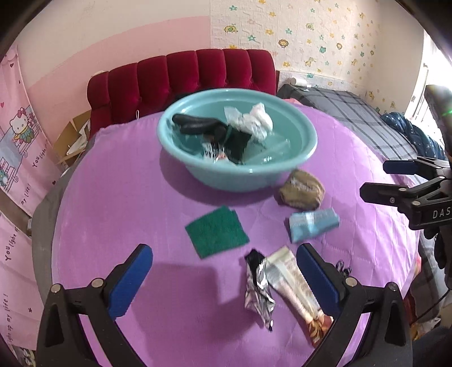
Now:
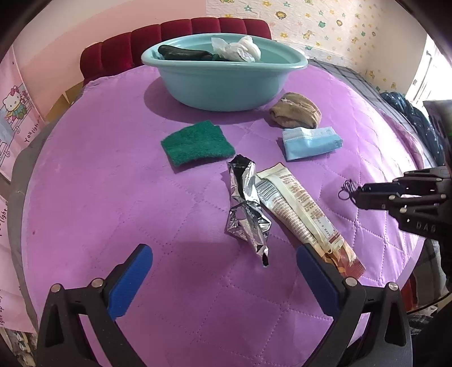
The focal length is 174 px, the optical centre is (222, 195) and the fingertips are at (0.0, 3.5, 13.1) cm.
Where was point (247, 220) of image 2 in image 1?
[259, 303]
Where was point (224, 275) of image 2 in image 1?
[241, 335]
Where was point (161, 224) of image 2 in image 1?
[192, 301]
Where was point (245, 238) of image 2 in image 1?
[256, 312]
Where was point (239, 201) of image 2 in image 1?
[253, 287]
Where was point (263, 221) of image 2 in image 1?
[270, 303]
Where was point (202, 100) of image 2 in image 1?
[219, 184]
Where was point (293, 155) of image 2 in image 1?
[297, 238]
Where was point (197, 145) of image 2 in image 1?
[218, 238]
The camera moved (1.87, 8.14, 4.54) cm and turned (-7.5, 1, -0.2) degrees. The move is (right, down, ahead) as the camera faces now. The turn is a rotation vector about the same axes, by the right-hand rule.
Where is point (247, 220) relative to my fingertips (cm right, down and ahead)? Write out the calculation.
In image 1: (259, 303)
Lens distortion: too large to triangulate
Estimated depth ≈ 13.8 cm
Right of the camera = (x − centre x) × depth ÷ focal length = (247 − 222) × 13.8 ÷ 174 = 2.0 cm
Down from the camera = (y − centre y) × depth ÷ focal length = (220 − 195) × 13.8 ÷ 174 = 2.0 cm
Offset = (right, down, depth) − fingertips = (2.0, 2.0, 13.8) − (0.0, 3.5, 13.1) = (2.0, -1.5, 0.7) cm
Is that point where the fingertips would close? maybe
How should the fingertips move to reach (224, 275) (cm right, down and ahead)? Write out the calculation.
In image 1: (241, 335)
Lens distortion: too large to triangulate
Estimated depth ≈ 14.0 cm
Right of the camera ≈ 0.2 cm
Down from the camera ≈ 6.9 cm
Offset = (right, down, depth) − fingertips = (0.2, 6.9, 14.0) − (0.0, 3.5, 13.1) = (0.2, 3.4, 0.9) cm
Is that point where the fingertips would close? no
